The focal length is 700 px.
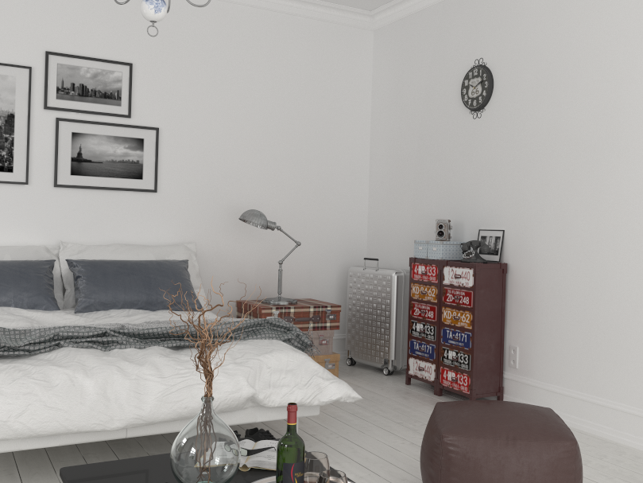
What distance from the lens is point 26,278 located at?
4415 mm

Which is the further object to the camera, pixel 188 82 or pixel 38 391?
pixel 188 82

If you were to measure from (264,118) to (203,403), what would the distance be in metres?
3.89

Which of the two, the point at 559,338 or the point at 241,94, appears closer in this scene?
the point at 559,338

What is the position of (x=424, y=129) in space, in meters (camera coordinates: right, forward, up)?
(0.81, 5.52, 0.88)

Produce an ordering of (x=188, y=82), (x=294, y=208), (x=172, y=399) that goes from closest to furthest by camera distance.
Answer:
(x=172, y=399), (x=188, y=82), (x=294, y=208)

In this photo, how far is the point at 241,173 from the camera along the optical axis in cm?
568

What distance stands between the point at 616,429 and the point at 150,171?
3620 millimetres

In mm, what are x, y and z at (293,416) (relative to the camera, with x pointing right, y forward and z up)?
(-79, 2026, -499)

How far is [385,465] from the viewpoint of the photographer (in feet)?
11.1

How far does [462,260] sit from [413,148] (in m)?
1.30

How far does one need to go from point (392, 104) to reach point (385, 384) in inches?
92.0

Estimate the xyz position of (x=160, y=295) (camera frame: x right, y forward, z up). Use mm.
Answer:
(-1062, 4700, -355)

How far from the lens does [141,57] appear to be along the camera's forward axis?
5.28 m

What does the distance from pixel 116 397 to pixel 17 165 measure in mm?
2574

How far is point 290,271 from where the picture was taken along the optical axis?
5907mm

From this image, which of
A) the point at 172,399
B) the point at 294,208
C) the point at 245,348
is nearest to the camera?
the point at 172,399

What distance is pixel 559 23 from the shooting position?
4282mm

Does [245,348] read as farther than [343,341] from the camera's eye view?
No

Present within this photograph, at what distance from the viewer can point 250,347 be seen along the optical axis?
11.4 feet

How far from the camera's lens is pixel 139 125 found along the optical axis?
5293 mm

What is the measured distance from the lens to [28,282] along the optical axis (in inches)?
173

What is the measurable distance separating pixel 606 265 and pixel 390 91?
2.66 m
